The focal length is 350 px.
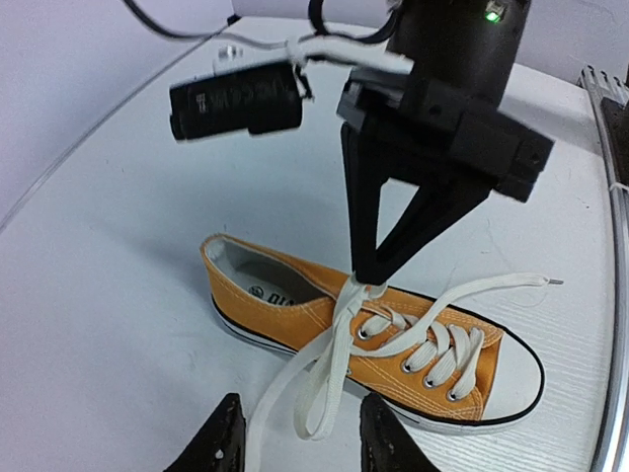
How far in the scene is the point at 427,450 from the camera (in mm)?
196

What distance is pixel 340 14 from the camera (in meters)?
0.588

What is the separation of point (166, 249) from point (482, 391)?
0.941ft

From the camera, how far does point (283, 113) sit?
12.4 cm

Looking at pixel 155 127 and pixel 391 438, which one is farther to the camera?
pixel 155 127

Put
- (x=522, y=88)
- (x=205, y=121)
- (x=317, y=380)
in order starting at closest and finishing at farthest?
(x=205, y=121)
(x=317, y=380)
(x=522, y=88)

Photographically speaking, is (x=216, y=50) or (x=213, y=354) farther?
(x=216, y=50)

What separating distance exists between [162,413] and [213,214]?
190 mm

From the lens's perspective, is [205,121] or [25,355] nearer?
[205,121]

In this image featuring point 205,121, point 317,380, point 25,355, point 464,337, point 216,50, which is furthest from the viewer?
point 216,50

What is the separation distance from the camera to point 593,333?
0.732ft

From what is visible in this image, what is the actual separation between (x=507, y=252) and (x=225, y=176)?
29.1cm

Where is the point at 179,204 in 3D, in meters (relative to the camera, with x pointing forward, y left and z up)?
(0.339, 0.140, 0.033)

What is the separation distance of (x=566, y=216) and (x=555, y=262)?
0.214ft

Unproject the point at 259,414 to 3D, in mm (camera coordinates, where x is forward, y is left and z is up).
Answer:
(221, 38, -127)

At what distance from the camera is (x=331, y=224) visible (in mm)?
309

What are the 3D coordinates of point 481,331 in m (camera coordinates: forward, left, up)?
(0.199, -0.108, -0.062)

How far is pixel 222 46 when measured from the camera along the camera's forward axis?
0.565m

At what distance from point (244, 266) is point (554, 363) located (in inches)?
10.13

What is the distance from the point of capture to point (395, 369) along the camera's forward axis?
0.610ft

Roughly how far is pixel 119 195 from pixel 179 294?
0.167 metres

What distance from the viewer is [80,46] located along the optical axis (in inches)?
16.11

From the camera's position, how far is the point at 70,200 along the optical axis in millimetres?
364
